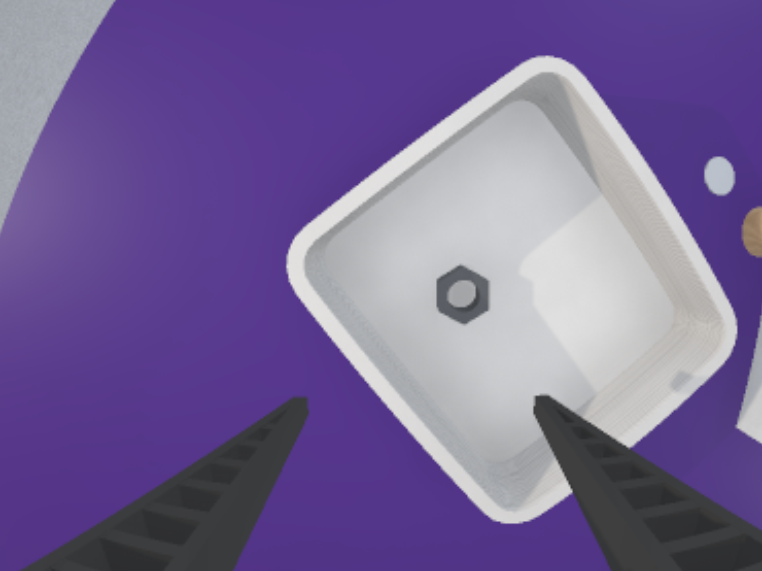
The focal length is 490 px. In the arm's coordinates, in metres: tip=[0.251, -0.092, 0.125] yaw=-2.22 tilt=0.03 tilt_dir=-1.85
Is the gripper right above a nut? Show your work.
Nut: pixel (462, 312)
Going straight down, the gripper lands at: (414, 325)
Gap right in the image ≈ 0.024 m
Gap up in the image ≈ 0.010 m
Image right, in the arm's axes = (cos(yaw), sin(yaw)) = (cos(-2.22), sin(-2.22)) = (-0.605, -0.797)
Image up, in the arm's axes = (-sin(yaw), cos(yaw)) = (0.797, -0.605)
Move = gap right * image right + gap up * image up = 0.024 * (-0.605, -0.797) + 0.010 * (0.797, -0.605) = (-0.007, -0.025) m
Target = tip + move = (0.251, -0.092) + (-0.007, -0.025) = (0.244, -0.117) m
Length of the move = sqrt((-0.007)^2 + (-0.025)^2) = 0.026 m
Lined up (within 0.02 m)? 0.026 >= 0.02, so no
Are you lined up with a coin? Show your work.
Coin: pixel (719, 176)
Going straight down, the gripper lands at: (414, 325)
Gap right in the image ≈ 0.187 m
Gap up in the image ≈ 0.083 m
Image right, in the arm's axes = (cos(yaw), sin(yaw)) = (cos(-2.22), sin(-2.22)) = (-0.605, -0.797)
Image up, in the arm's axes = (-sin(yaw), cos(yaw)) = (0.797, -0.605)
Move = gap right * image right + gap up * image up = 0.187 * (-0.605, -0.797) + 0.083 * (0.797, -0.605) = (-0.047, -0.199) m
Target = tip + move = (0.251, -0.092) + (-0.047, -0.199) = (0.204, -0.291) m
Length of the move = sqrt((-0.047)^2 + (-0.199)^2) = 0.204 m
Lined up (within 0.02 m)? 0.204 >= 0.02, so no
